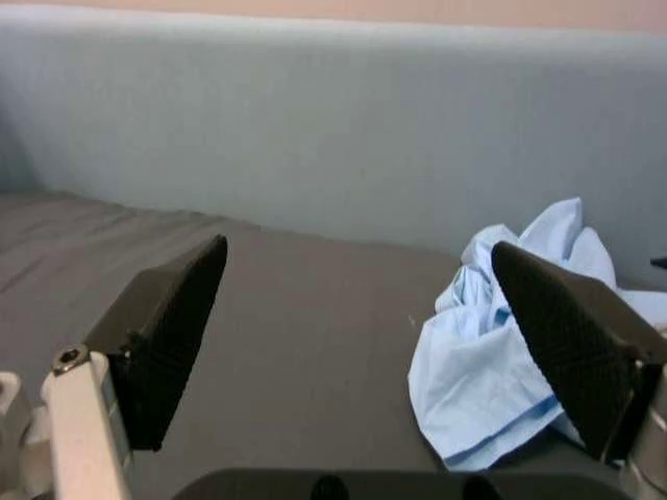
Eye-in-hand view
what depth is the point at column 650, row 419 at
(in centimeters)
7.6
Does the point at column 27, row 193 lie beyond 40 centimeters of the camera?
Yes
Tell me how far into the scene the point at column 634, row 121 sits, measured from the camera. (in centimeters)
66.0
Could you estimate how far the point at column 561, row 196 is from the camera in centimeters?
72.5
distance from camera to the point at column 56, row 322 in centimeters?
47.9
